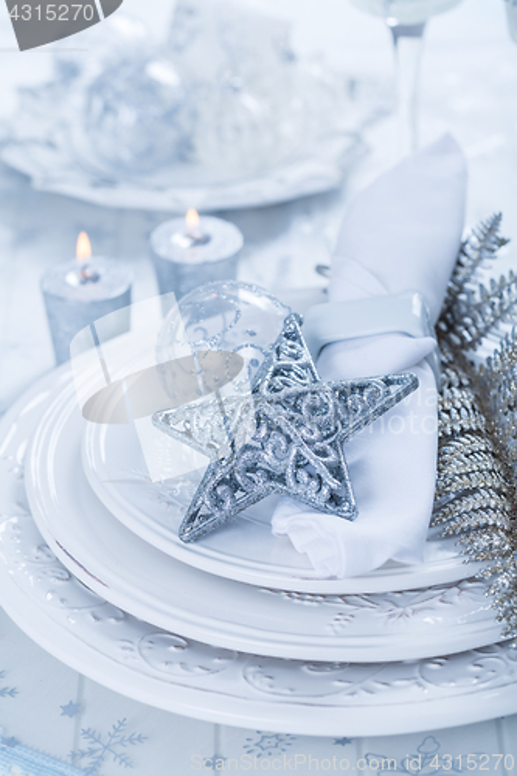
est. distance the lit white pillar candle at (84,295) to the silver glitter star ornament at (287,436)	23.0 cm
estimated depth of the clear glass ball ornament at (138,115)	88.7 cm
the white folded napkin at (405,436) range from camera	53.2 cm
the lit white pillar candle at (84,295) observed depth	69.6 cm
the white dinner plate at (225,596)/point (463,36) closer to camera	The white dinner plate at (225,596)
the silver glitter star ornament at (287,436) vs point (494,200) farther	Point (494,200)
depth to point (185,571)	51.0 cm
